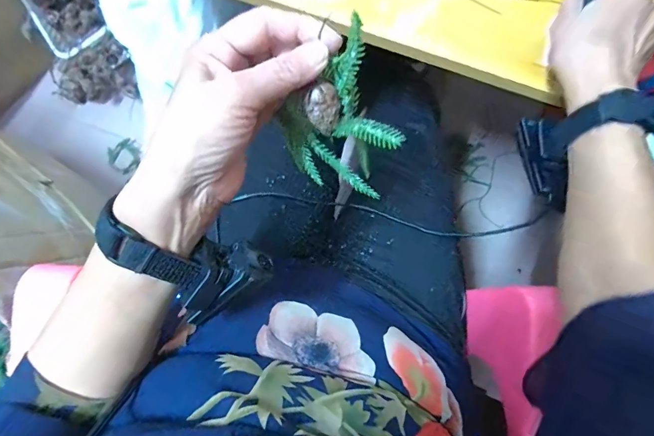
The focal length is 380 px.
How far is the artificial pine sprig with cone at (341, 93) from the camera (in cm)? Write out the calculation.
Edges: (354, 11), (378, 198)
Real size: about 11.5 cm
Size in pixels = sqrt((378 - 354)^2 + (198 - 11)^2) = 189 px
Depth = focal length * real size / size in pixels = 380 * 11.5 / 189 = 23.1 cm
